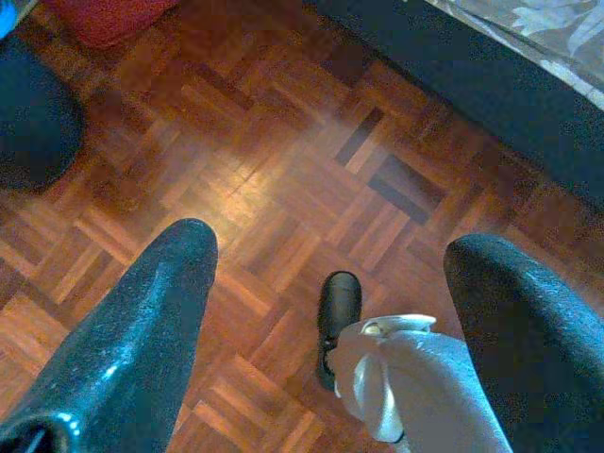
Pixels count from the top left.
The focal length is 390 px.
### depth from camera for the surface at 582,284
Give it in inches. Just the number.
26.5

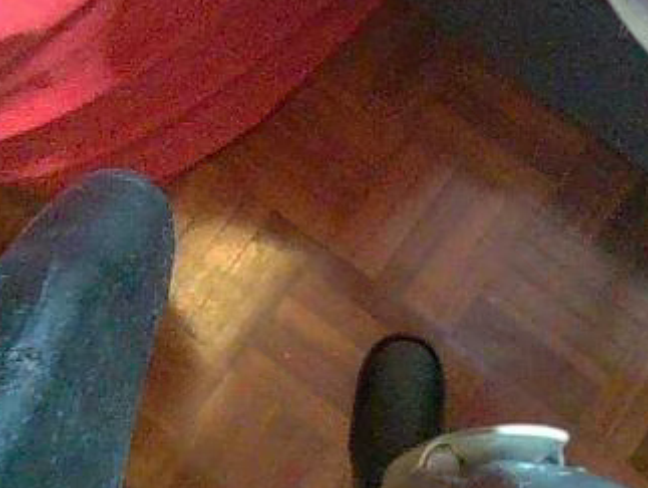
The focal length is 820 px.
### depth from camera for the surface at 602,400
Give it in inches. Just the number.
25.4

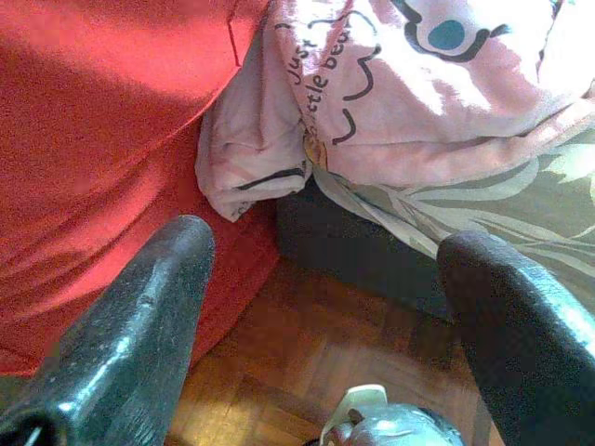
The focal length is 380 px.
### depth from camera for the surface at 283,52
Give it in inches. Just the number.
13.7

